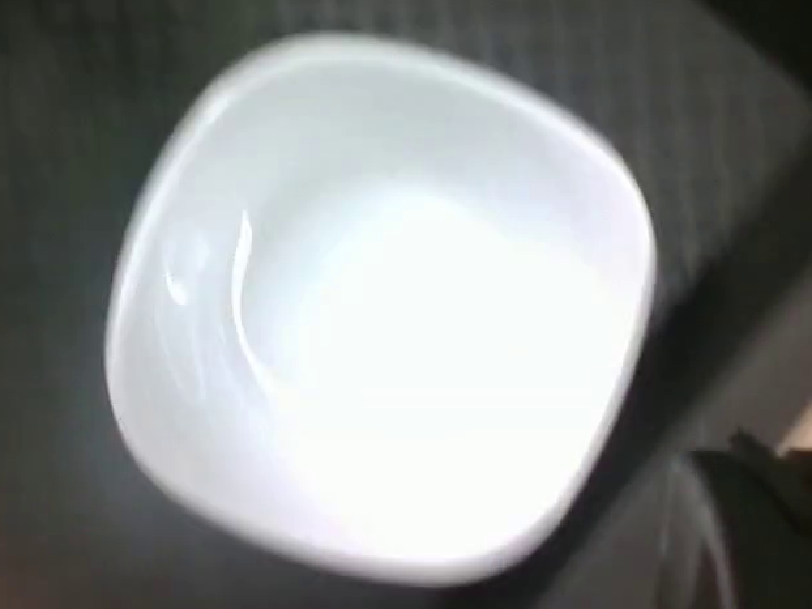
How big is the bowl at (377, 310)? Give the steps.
True size ≈ 12.9 cm
Edges: (285, 554), (469, 62)
Size in pixels = sqrt((469 - 285)^2 + (554 - 62)^2) = 525 px
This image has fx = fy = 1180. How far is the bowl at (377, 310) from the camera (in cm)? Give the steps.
Distance from the camera = focal length * true size / size in pixels = 1180 * 12.9 / 525 = 29.0 cm
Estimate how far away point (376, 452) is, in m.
0.301
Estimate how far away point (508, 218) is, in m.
0.306
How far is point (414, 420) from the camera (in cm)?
30.7
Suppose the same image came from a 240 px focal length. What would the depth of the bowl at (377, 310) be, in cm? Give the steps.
Distance from the camera = focal length * true size / size in pixels = 240 * 12.9 / 525 = 5.9 cm
